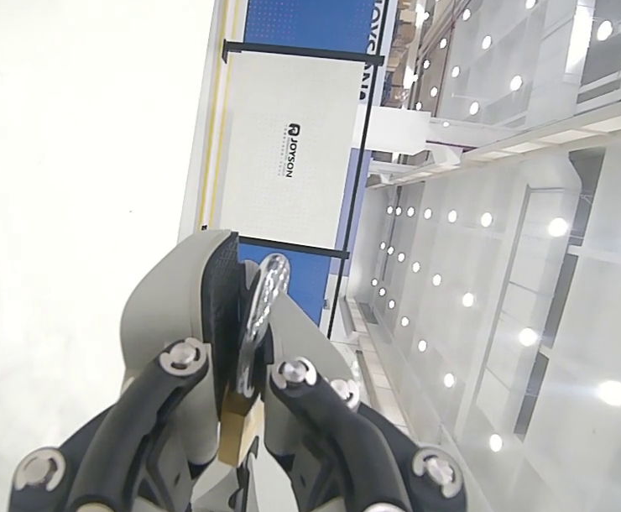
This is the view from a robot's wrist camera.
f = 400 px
Say whether the point at column 388, row 257 sits closer to the lens than the point at column 268, row 75 does. -> no
Compared to the point at column 162, row 379, how much farther from the lens is the point at column 596, row 316? -> 4.33 metres
How far from the camera would you say the point at column 80, row 172 is? -> 0.31 metres
In this image, is the point at column 116, row 259 over 0.3 metres away from the camera? -> yes
